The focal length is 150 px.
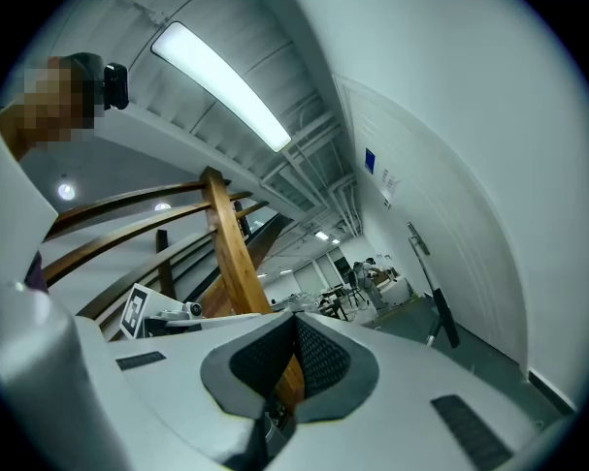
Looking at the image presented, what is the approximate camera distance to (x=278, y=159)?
1.76m

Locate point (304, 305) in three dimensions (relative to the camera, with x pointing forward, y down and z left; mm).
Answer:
(1380, 703, -96)

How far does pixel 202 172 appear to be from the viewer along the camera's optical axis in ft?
3.90

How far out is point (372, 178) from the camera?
55.32 inches

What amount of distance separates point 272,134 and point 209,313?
53.67 inches

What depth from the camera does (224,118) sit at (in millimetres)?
1059

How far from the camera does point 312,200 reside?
2.50m

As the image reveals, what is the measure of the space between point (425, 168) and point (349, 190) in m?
2.04

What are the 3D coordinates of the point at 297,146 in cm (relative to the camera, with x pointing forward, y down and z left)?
(142.3, -94.2, -2.9)

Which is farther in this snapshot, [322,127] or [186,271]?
[186,271]

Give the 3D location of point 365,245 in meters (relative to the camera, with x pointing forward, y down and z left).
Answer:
(4.513, 0.331, -2.314)

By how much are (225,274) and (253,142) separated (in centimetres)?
137.0

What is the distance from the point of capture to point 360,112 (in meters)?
0.83

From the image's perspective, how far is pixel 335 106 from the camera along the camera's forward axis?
1092 mm

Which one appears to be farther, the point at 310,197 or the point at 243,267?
the point at 310,197

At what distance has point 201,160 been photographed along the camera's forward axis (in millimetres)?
1081

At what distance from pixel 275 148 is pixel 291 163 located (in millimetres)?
335

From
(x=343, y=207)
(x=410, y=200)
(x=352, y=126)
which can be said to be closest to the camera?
(x=410, y=200)

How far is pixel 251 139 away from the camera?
1370mm

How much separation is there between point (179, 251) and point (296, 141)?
1.35 metres

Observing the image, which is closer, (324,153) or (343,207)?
(324,153)

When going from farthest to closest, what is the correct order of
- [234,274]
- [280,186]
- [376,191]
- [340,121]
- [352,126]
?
[280,186], [376,191], [340,121], [352,126], [234,274]

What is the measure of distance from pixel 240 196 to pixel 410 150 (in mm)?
1474
